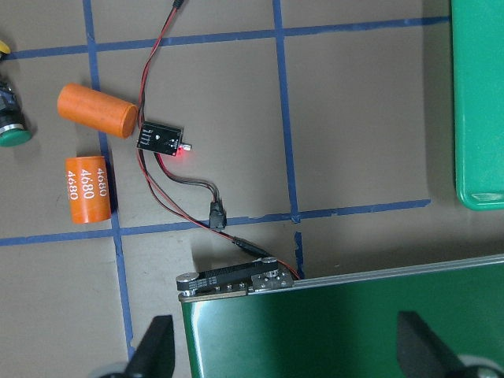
Based on the hand-eye camera, up or down to aim at the plain orange cylinder @ column 83, row 105? up
lateral delta fingertips to the green button left 31 centimeters
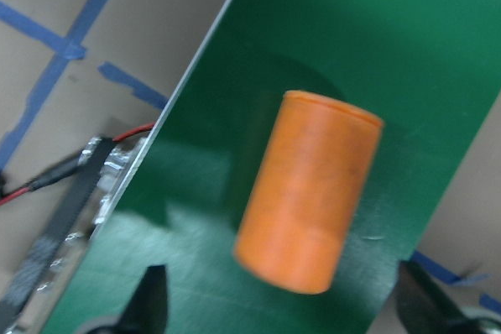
Based on the hand-eye camera, up or down to aim at the plain orange cylinder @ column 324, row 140? up
lateral delta fingertips to the plain orange cylinder right 2 centimeters
